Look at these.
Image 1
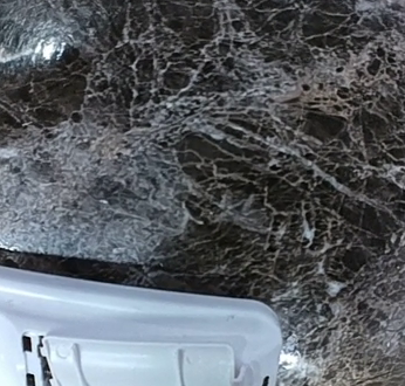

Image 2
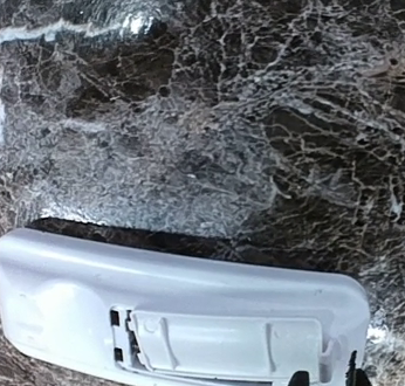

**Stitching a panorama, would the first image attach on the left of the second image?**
no

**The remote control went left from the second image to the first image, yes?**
yes

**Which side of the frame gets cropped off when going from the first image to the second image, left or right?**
right

